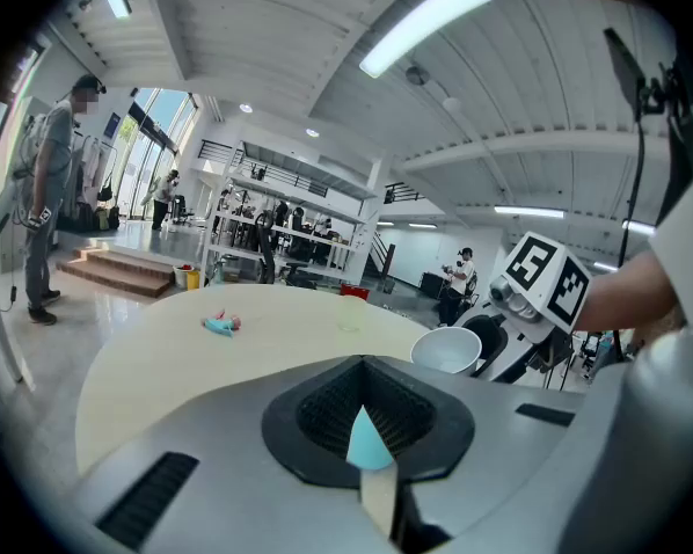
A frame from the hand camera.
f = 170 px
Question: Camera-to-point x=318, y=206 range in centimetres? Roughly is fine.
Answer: 215 centimetres

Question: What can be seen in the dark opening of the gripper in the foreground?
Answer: A light-blue pointed piece shows in the gripper's dark opening, though it is not clear whether it is a held object or part of the gripper.

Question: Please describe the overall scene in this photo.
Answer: A pale round-edged table stands in a large, bright indoor workspace with white ceiling beams and long lights. A few people stand around the room, with shelving and tall windows behind them. A grey gripper fills the foreground, and a device with black-and-white square markers is at the right.

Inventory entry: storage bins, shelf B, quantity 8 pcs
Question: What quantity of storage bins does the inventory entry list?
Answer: The entry lists 8 pcs of storage bins.

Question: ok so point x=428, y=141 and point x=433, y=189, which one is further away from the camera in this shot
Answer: point x=433, y=189

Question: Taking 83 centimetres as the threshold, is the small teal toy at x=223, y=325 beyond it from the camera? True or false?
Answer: false

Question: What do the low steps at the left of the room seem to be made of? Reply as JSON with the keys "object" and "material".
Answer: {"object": "low steps", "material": "brick or tile"}

